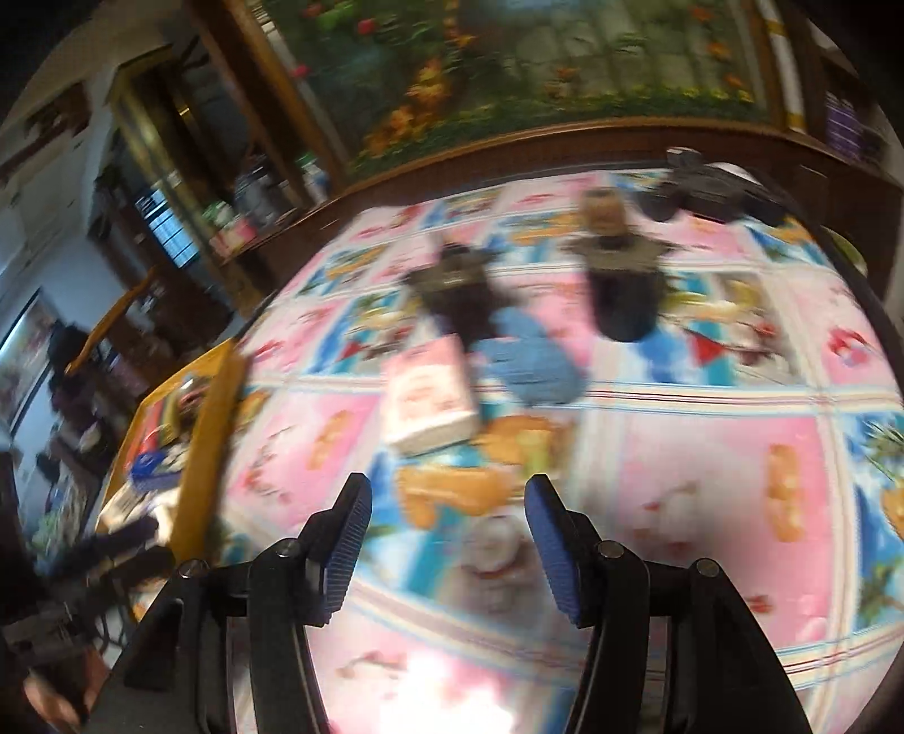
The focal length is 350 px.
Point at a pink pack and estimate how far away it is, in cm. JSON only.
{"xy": [427, 396], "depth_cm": 20.3}
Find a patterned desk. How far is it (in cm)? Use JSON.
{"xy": [707, 452], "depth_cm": 14.1}
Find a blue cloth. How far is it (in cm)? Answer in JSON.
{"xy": [537, 362], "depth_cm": 17.7}
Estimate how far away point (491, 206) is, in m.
0.45
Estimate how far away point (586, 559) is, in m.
0.07
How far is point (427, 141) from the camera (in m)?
1.09
